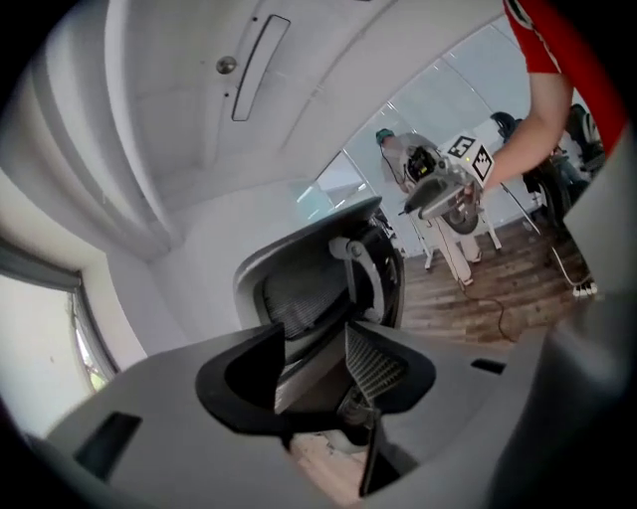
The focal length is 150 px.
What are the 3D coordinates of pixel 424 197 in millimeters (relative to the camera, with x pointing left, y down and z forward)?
(-235, -125, 280)

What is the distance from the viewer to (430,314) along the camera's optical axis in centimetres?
113.8

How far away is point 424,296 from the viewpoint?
1.413 metres

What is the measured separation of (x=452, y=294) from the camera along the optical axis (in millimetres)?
1128

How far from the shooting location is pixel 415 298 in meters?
1.495

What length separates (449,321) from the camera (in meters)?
0.921

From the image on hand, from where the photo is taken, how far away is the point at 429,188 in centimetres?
26.7

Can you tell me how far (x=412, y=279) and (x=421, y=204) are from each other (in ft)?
6.523

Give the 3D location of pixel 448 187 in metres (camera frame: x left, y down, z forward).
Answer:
(-0.247, -0.127, 0.219)

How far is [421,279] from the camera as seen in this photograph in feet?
5.675

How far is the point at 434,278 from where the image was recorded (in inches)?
60.62
